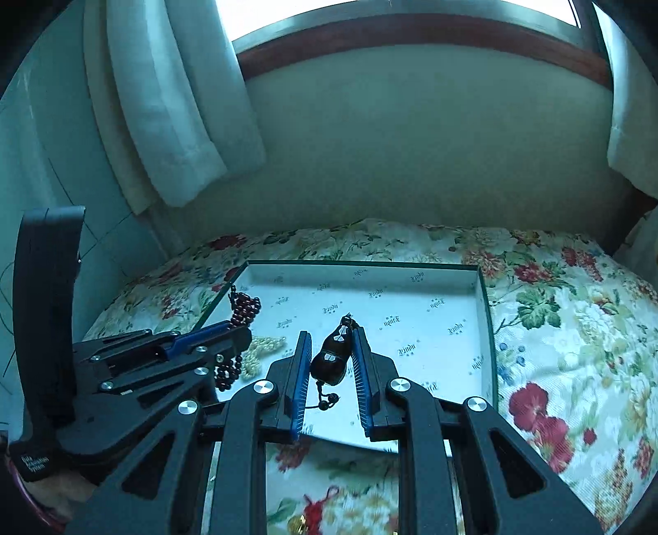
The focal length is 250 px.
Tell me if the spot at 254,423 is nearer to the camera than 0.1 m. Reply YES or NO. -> YES
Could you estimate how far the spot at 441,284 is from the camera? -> around 0.289 m
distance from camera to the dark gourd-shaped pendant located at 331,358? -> around 0.113 m
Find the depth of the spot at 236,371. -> around 0.159 m
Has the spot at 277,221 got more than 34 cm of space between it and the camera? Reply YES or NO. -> YES
